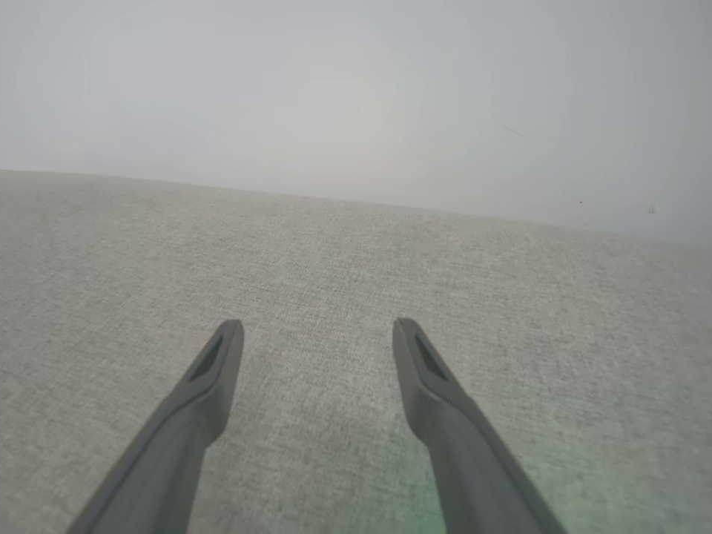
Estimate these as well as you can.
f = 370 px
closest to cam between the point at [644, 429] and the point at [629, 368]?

point at [644, 429]

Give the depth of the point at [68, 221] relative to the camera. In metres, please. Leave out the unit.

0.239

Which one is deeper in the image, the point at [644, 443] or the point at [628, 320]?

point at [628, 320]

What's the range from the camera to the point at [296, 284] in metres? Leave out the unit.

0.193

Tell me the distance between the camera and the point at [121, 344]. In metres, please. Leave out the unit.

0.151

